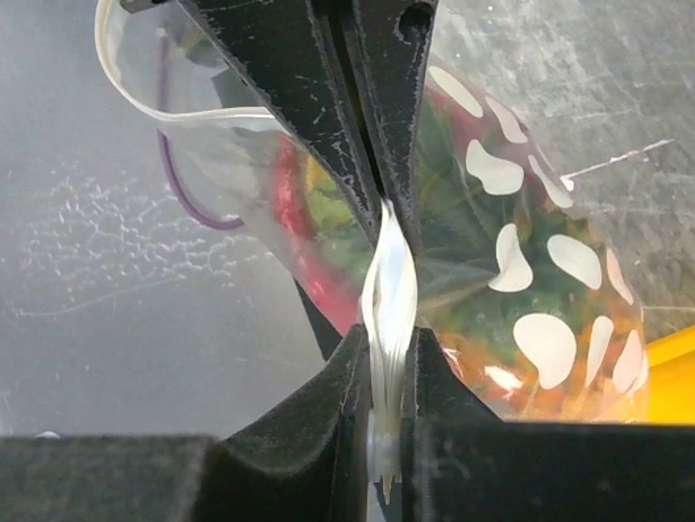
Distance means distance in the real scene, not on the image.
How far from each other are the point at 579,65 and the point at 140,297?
44.7 cm

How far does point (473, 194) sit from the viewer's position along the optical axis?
0.199 metres

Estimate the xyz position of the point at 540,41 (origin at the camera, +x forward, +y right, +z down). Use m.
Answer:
(0.442, 0.155, -0.176)

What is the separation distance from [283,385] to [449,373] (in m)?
0.450

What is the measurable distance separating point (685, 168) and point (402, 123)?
0.387m

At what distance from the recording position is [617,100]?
0.429 meters

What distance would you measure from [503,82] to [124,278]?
0.394m

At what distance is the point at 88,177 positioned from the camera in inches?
22.63

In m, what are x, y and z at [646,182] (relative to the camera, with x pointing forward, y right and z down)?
(0.428, 0.238, -0.063)

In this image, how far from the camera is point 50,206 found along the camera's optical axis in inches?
23.30

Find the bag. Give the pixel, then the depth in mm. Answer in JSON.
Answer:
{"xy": [511, 280], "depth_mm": 193}

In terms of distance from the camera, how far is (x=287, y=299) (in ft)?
1.727

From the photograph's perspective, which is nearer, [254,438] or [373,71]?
[254,438]

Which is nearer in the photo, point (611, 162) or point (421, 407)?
point (421, 407)

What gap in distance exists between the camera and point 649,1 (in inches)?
16.33

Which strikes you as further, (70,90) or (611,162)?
(70,90)

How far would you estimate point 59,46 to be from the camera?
1.868 ft

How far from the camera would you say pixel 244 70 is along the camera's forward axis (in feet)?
0.351
